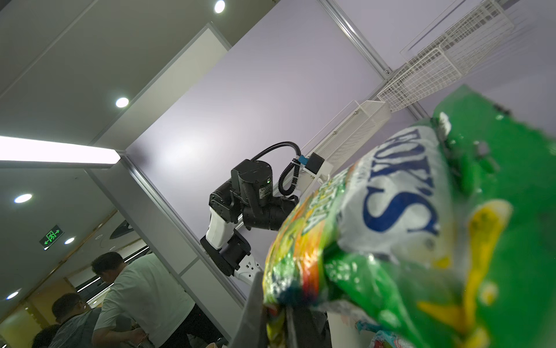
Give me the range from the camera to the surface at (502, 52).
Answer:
The surface at (502, 52) sits about 481 mm away.
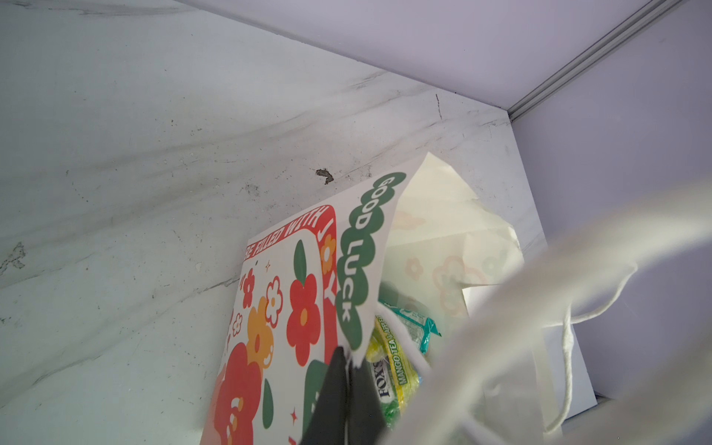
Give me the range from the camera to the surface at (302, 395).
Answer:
The surface at (302, 395) sits about 115 mm away.
